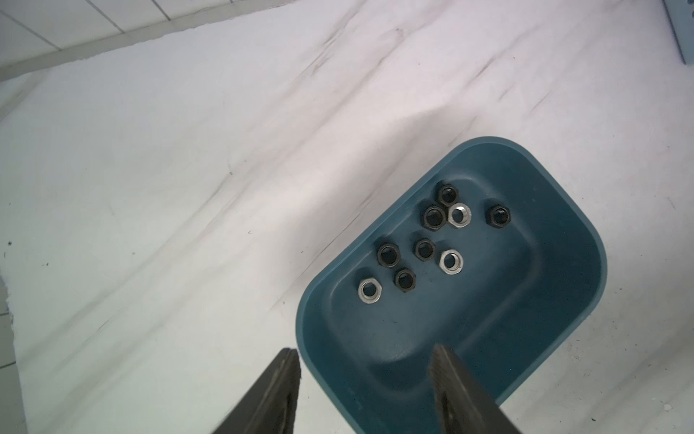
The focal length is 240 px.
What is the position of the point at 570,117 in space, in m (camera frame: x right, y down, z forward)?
(0.233, -0.104, 0.267)

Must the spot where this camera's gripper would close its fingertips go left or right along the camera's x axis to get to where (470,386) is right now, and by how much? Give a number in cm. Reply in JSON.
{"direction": "right", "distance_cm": 3.2}

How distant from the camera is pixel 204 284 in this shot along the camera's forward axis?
256mm

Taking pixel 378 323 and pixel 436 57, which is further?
pixel 436 57

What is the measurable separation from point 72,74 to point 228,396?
1.213 feet

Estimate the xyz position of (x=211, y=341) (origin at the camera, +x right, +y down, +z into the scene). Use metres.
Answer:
(-0.153, 0.120, 0.253)

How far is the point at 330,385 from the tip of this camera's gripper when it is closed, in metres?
0.119

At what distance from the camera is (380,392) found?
0.805ft

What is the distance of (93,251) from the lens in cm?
25.8

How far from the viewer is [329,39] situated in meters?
0.274

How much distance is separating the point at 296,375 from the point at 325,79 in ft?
0.882

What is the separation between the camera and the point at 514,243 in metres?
0.257

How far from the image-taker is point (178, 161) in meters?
0.265

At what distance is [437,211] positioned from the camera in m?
0.248

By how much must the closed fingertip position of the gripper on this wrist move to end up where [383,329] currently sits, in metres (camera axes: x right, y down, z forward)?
(0.025, 0.057, 0.156)

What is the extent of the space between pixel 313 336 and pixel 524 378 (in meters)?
0.178

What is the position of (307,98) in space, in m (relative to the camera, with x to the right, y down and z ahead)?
(-0.057, -0.124, 0.269)

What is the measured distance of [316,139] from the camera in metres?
0.266

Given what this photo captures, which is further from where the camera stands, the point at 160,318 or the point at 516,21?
the point at 516,21

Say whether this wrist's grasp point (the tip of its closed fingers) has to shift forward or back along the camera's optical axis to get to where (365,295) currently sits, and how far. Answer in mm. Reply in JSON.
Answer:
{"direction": "forward", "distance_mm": 152}

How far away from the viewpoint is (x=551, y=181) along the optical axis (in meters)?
0.203

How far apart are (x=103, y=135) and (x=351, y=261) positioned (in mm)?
302

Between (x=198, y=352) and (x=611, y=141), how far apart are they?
489 millimetres

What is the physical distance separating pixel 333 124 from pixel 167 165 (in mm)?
185
